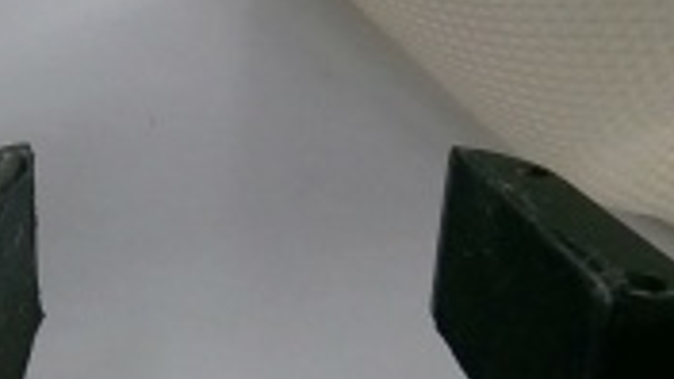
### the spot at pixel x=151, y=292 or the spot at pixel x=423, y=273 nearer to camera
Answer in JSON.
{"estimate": "spot at pixel x=151, y=292"}

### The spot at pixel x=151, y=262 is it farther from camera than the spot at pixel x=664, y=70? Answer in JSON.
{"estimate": false}

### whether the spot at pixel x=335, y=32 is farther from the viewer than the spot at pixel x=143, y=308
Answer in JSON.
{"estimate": true}

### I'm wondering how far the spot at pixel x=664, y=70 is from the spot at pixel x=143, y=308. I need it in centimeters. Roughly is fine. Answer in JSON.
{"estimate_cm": 13}

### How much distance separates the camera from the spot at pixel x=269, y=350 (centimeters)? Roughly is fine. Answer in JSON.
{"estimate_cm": 19}

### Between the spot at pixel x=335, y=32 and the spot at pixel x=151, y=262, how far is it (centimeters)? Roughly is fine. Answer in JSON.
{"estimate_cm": 9}

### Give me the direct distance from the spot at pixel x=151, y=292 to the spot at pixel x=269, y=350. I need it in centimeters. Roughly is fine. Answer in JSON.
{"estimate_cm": 3}

